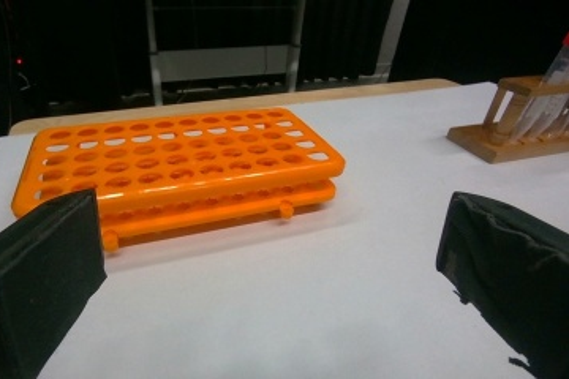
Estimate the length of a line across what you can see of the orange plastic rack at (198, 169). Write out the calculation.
Real span ≈ 24.1 cm
Opposite edges: (15, 195), (343, 164)
Span in the image = √((343 − 15)² + (195 − 164)²) = 329 px
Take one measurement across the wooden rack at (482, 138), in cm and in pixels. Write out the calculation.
Real span ≈ 9.2 cm
Opposite edges: (509, 78), (509, 160)
Span in the image = 160 − 78 = 82 px
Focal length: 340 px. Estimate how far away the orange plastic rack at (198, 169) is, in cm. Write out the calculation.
Distance from the camera = focal length × real span ÷ span in the image = 340 × 24.1 ÷ 329 = 24.9 cm
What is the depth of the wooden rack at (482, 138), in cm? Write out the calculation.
Distance from the camera = focal length × real span ÷ span in the image = 340 × 9.2 ÷ 82 = 38.1 cm
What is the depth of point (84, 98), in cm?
176.7
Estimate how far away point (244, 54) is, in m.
1.809
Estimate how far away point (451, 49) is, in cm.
124.8
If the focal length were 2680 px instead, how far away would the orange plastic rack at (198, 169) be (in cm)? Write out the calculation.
Distance from the camera = focal length × real span ÷ span in the image = 2680 × 24.1 ÷ 329 = 196.3 cm
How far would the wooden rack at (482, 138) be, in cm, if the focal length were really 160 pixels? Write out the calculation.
Distance from the camera = focal length × real span ÷ span in the image = 160 × 9.2 ÷ 82 = 18.0 cm
